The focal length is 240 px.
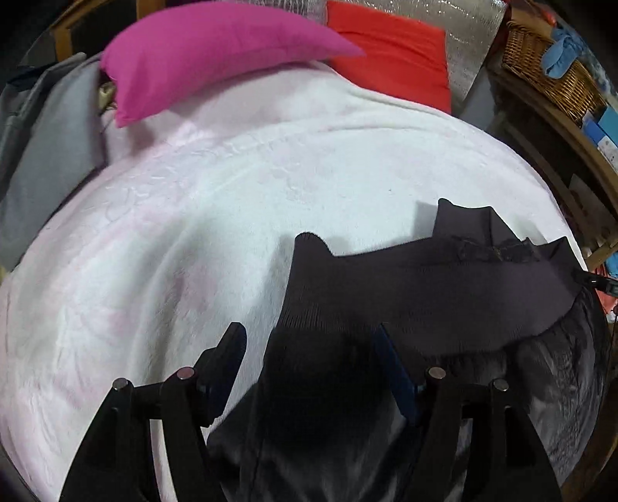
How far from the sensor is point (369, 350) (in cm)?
12.2

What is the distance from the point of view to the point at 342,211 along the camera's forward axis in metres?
0.216

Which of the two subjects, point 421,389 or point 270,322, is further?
point 270,322

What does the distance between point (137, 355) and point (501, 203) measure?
48.6 centimetres

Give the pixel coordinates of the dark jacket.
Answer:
(424, 294)

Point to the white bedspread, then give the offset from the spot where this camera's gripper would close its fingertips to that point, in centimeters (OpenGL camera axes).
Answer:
(239,216), offset (-6.2, 7.6, -6.9)

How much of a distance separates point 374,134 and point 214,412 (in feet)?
1.194

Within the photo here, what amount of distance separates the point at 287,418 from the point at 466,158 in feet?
1.469

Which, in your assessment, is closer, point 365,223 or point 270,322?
point 270,322

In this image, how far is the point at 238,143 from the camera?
0.262m

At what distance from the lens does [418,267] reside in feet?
0.555

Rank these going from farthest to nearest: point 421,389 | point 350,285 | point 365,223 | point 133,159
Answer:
1. point 133,159
2. point 365,223
3. point 350,285
4. point 421,389

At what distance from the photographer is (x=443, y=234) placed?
0.636 ft

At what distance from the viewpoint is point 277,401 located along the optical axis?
0.341 feet

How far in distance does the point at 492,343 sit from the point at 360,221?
0.154 m

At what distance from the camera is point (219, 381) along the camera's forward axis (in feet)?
0.250

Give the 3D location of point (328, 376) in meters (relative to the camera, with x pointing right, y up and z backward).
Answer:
(0.010, -0.059, -0.112)

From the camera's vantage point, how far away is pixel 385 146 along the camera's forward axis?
28.8 centimetres

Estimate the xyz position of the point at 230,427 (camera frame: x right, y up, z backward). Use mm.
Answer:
(-44, -92, -104)
